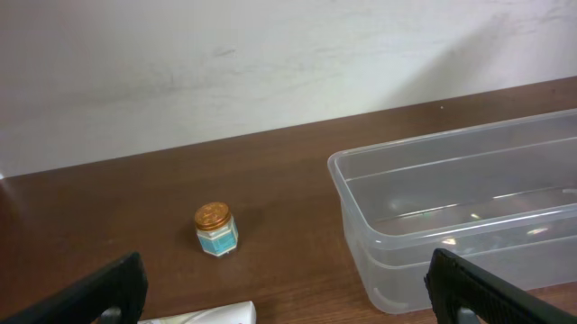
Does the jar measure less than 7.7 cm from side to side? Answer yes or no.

Yes

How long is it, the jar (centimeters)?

Based on the photo, the length of the jar is estimated at 6.0 cm.

